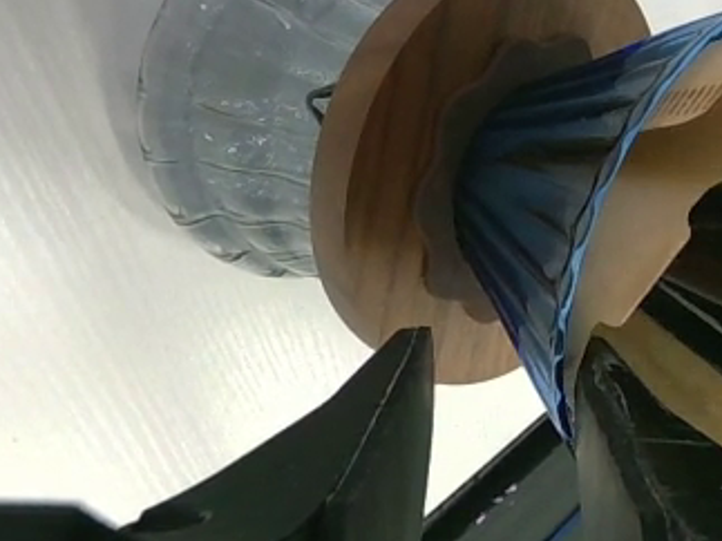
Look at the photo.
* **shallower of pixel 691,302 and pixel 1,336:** Pixel 691,302
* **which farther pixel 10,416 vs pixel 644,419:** Pixel 10,416
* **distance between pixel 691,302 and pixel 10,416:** 19.2 centimeters
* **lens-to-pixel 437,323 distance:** 19.0 centimeters
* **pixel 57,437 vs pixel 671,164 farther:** Pixel 57,437
